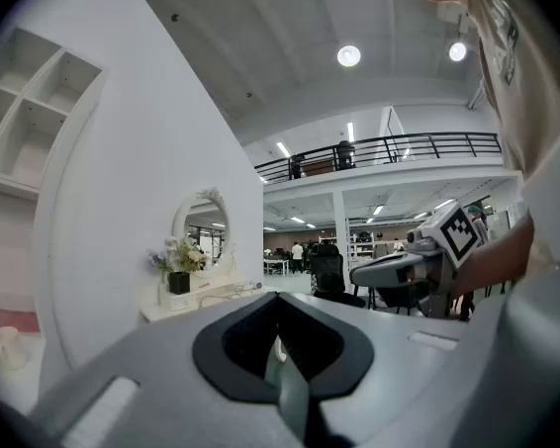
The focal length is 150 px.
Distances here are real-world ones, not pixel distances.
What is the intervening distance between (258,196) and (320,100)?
3.871 meters

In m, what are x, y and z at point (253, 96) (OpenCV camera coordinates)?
(-0.777, -3.837, 3.610)

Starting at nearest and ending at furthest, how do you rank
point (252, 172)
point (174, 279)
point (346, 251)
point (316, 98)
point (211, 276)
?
point (174, 279)
point (211, 276)
point (252, 172)
point (346, 251)
point (316, 98)

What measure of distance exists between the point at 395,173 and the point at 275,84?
3.952 meters

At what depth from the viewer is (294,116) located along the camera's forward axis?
4.073 meters

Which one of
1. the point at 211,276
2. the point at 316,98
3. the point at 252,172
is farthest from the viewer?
the point at 316,98

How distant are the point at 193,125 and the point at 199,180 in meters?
0.507

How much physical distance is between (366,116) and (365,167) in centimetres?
264.3

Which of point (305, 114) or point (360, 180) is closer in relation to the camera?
point (360, 180)

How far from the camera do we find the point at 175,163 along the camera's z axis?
35.45 inches

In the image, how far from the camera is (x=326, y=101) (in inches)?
138.61

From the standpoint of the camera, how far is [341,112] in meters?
3.725

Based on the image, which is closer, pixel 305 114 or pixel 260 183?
pixel 260 183

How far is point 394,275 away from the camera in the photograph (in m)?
0.157

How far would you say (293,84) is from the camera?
3.241 metres

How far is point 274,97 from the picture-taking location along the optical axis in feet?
11.847

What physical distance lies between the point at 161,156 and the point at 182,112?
0.475 m

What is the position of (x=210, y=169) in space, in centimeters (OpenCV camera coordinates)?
(-62.5, -48.7, 121.7)

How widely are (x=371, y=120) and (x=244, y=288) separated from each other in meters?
6.114

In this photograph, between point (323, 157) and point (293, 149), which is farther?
point (293, 149)

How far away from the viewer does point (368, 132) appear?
177.96 inches

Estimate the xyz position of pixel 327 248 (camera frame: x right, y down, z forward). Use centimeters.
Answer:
(71.7, 37.2, 216.6)

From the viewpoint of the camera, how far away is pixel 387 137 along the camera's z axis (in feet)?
10.111
